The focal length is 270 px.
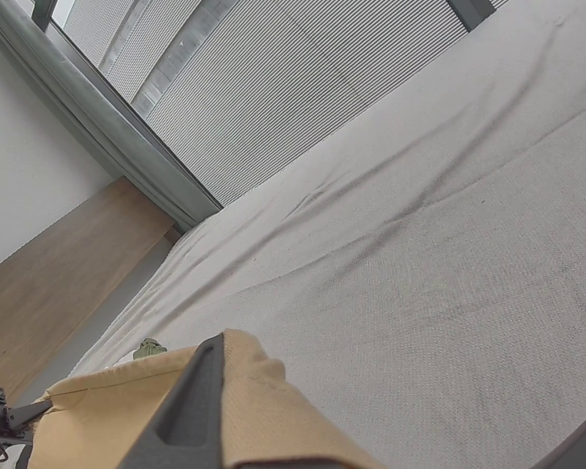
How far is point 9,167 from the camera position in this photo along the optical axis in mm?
793

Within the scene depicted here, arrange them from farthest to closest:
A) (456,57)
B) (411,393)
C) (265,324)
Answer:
(456,57) > (265,324) > (411,393)

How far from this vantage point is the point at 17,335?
0.619m

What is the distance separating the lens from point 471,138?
337 mm

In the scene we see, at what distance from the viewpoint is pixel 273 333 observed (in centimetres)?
33.8

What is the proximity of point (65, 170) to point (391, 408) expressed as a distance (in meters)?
1.541

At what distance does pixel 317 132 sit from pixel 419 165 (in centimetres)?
76.2

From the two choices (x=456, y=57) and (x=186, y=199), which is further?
(x=186, y=199)

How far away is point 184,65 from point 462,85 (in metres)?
1.077

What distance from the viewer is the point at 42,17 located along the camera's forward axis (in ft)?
2.716

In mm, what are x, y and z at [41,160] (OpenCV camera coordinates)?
(-1214, -333, 940)

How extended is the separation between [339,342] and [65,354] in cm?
104.0

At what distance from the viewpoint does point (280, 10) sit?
32.51 inches

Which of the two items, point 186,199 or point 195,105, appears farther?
point 186,199

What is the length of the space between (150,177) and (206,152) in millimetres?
308

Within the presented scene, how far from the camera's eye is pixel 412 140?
18.15 inches

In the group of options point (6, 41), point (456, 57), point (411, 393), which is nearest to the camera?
point (411, 393)

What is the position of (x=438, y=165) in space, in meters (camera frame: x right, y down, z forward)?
(0.202, -0.087, 0.357)

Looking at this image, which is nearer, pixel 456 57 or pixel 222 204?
pixel 456 57

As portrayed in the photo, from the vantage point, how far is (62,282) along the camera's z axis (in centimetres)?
82.2

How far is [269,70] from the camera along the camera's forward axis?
96.7cm

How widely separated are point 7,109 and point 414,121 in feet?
5.813

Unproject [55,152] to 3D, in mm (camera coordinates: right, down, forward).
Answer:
(-1201, -394, 1015)
